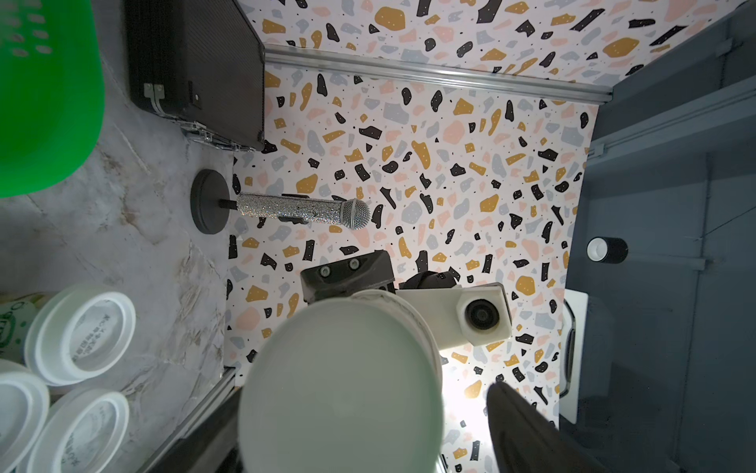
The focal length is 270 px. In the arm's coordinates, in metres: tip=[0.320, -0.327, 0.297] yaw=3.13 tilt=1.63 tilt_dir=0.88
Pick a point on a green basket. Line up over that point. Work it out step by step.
Green basket: pixel (69, 97)
Going straight down, the gripper lands: left of the image
Error right in the image ≈ -0.025 m (measured in the arm's xy plane; from this camera angle, the point appears right of the landing spot)
Error up in the image ≈ -0.154 m
Image right, in the arm's axes = (cos(yaw), sin(yaw)) = (cos(3.13), sin(3.13)) = (-1.000, 0.012)
Image up, in the arm's axes = (-sin(yaw), cos(yaw)) = (-0.012, -1.000)
Move = error right · image right + error up · image up = -0.025 · (-1.000, 0.012) + (-0.154) · (-0.012, -1.000) = (0.027, 0.154) m
Target = tip + move = (0.320, -0.327) + (0.027, 0.154) = (0.347, -0.173) m
Length of the move = √(0.027² + 0.154²) = 0.156 m
Lined up to begin with (within 0.02 m)? 0.156 ≥ 0.02, so no
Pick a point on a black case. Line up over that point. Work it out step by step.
Black case: pixel (195, 45)
Going straight down, the gripper lands: left of the image
Error right in the image ≈ -0.119 m (measured in the arm's xy plane; from this camera angle, the point appears right of the landing spot)
Error up in the image ≈ -0.354 m
Image right, in the arm's axes = (cos(yaw), sin(yaw)) = (cos(3.13), sin(3.13)) = (-1.000, 0.012)
Image up, in the arm's axes = (-sin(yaw), cos(yaw)) = (-0.012, -1.000)
Move = error right · image right + error up · image up = -0.119 · (-1.000, 0.012) + (-0.354) · (-0.012, -1.000) = (0.123, 0.353) m
Target = tip + move = (0.320, -0.327) + (0.123, 0.353) = (0.443, 0.026) m
Length of the move = √(0.123² + 0.353²) = 0.374 m
Lined up to begin with (within 0.02 m)? 0.374 ≥ 0.02, so no
